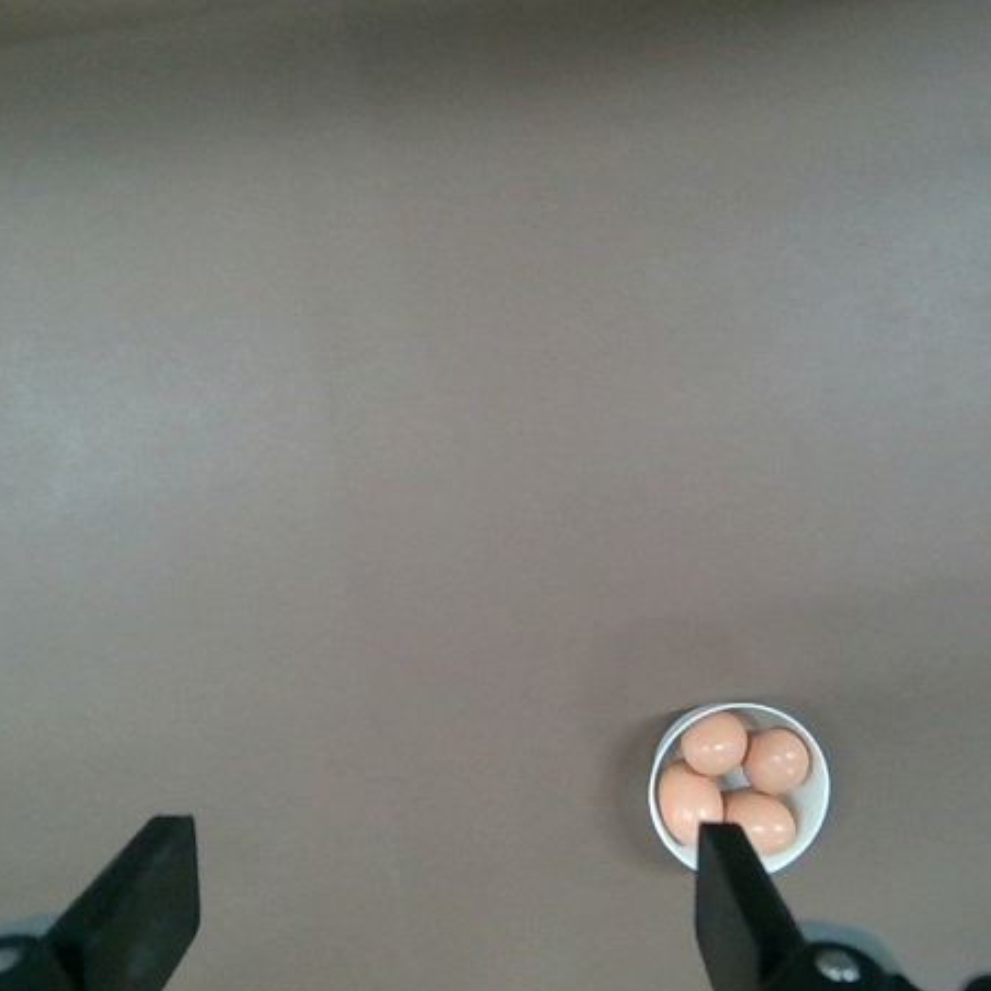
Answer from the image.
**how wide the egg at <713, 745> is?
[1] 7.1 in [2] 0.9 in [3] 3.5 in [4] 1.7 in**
4

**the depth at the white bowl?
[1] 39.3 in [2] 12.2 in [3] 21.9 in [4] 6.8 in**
3

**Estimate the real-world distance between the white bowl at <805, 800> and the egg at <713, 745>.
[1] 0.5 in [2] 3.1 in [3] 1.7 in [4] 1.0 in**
2

